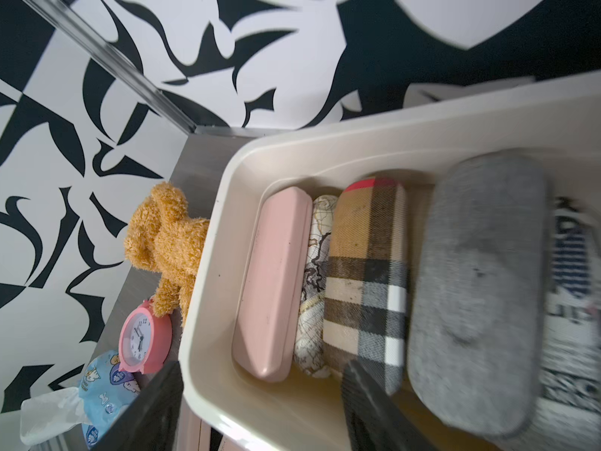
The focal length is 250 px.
<question>Say which is more distant from the camera: the surface at [522, 242] or the box near [386, 132].
[1] the box near [386, 132]
[2] the surface at [522, 242]</question>
<answer>[1]</answer>
<question>Say which is more distant from the camera: the surface at [440, 299] or the surface at [37, 20].
[1] the surface at [440, 299]
[2] the surface at [37, 20]</question>
<answer>[2]</answer>
<question>Say which is more distant from the camera: the surface at [504, 129] or the surface at [175, 215].
[1] the surface at [504, 129]
[2] the surface at [175, 215]</question>
<answer>[2]</answer>
<question>Tell me the distance from the camera to the surface at [152, 281].
[1] 2.285 meters
[2] 1.386 meters
[3] 0.509 meters
[4] 0.840 meters</question>
<answer>[3]</answer>
<question>From this vantage point, how far off is the surface at [27, 221]?
[1] 0.748 meters
[2] 0.136 meters
[3] 0.240 meters
[4] 0.424 meters</question>
<answer>[4]</answer>
<question>What's the distance between the surface at [27, 221] and the box near [386, 132]?
[1] 0.374 meters
[2] 0.220 meters
[3] 1.081 meters
[4] 0.636 meters</question>
<answer>[4]</answer>
<question>Estimate the true distance between the surface at [522, 242] and the surface at [37, 20].
[1] 0.705 meters
[2] 0.444 meters</question>
<answer>[1]</answer>
